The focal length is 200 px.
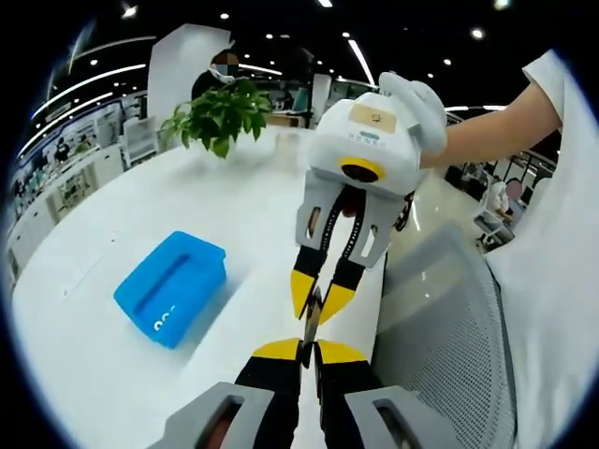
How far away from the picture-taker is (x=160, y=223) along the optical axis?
37.3 cm

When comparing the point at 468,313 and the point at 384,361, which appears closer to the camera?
the point at 468,313

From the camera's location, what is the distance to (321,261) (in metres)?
0.162

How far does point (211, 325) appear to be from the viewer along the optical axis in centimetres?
23.3

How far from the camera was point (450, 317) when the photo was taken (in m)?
0.199

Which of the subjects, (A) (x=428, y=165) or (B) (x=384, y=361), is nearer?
(A) (x=428, y=165)

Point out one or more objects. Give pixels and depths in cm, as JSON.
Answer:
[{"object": "blue container", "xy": [172, 285], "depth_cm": 26.2}, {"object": "white worktop", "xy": [242, 215], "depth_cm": 43.3}]

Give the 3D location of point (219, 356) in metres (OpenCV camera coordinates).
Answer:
(-0.117, 0.146, 0.203)

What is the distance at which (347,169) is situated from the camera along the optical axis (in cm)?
10.0

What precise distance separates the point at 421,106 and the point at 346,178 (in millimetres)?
68

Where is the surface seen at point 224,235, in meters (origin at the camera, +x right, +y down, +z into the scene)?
(-0.176, -0.016, 0.374)

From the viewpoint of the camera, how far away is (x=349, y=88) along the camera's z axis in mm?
4240

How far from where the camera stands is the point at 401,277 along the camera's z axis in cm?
32.8

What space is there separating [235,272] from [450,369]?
1.109ft

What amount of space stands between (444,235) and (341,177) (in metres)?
0.246

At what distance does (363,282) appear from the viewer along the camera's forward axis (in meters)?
0.332

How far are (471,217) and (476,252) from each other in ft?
10.886

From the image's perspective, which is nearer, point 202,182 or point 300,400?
point 300,400
